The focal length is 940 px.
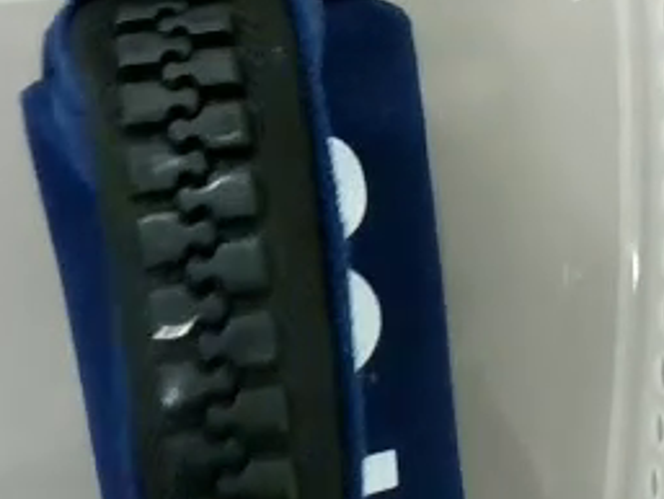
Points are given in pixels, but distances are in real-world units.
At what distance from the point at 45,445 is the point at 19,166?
0.204 ft

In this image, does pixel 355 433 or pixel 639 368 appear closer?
pixel 355 433

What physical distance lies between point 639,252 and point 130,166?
128 mm

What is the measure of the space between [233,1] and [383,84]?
0.228 ft

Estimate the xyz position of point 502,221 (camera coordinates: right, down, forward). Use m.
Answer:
(0.036, -0.006, 0.193)

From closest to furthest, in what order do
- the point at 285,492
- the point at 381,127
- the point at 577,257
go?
the point at 285,492 < the point at 381,127 < the point at 577,257

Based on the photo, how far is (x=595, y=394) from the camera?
197 mm

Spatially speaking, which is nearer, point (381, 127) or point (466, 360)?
point (381, 127)

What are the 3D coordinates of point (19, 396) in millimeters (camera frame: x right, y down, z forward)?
(-68, 32, 196)

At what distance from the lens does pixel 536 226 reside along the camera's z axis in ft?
0.636

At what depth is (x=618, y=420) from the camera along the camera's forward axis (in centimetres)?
19.7

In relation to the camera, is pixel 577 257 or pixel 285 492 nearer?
pixel 285 492

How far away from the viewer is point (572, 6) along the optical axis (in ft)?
0.620

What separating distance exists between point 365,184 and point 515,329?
49 mm

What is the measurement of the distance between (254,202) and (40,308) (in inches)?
4.35

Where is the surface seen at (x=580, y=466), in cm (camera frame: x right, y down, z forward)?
(5.6, 4.6, 20.0)

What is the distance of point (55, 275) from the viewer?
193mm

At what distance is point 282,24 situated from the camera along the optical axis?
10.6 centimetres

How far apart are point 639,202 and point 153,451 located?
13.1 cm

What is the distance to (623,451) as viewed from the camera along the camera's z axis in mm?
197

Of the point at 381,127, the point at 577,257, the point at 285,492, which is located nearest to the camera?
the point at 285,492

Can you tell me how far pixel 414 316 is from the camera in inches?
7.00

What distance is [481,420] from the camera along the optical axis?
198 millimetres
